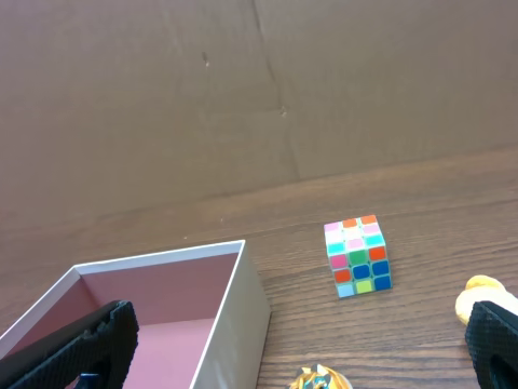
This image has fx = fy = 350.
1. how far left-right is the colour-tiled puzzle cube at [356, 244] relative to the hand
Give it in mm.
right by 56
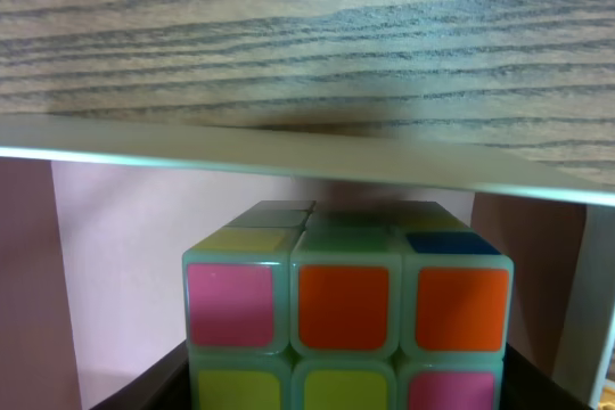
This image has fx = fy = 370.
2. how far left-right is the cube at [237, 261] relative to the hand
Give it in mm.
left by 17
